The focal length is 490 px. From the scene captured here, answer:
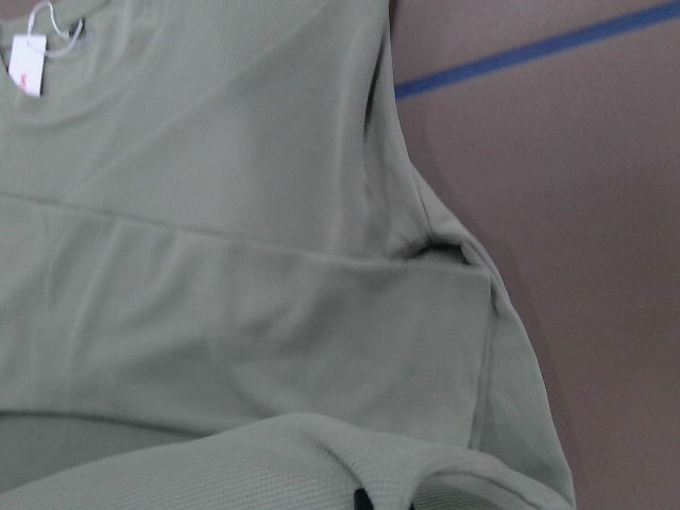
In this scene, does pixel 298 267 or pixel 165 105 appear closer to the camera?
pixel 298 267

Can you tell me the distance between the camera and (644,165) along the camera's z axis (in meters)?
0.274

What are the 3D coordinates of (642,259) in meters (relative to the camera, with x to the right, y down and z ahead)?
(0.168, 0.004, 0.273)

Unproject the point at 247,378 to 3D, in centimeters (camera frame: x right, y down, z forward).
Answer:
(-6.5, 8.7, 33.9)

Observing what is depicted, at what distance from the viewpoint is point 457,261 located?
304 mm

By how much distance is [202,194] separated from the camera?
1.170 feet

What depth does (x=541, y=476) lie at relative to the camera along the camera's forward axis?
0.281 m

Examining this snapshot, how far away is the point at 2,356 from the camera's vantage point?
0.410m

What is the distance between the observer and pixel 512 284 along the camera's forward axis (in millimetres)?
293

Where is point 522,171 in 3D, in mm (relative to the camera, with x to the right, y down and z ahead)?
(108, -49, 294)

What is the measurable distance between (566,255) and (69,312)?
0.366 m

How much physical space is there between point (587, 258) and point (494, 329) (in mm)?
66

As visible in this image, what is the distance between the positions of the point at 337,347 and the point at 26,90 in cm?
34.6

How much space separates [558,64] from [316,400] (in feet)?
0.837

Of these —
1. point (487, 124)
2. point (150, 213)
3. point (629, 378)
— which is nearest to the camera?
point (629, 378)

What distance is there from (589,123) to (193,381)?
0.308 meters

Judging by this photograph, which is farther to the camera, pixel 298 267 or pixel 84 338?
pixel 84 338

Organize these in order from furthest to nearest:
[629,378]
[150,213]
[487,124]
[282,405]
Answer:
[150,213] > [282,405] > [487,124] > [629,378]

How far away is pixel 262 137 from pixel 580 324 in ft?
0.774

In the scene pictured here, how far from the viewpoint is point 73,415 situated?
0.385 m

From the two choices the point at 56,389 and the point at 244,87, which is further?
the point at 56,389

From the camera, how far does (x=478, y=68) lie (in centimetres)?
30.4

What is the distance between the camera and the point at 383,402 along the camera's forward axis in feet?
1.010
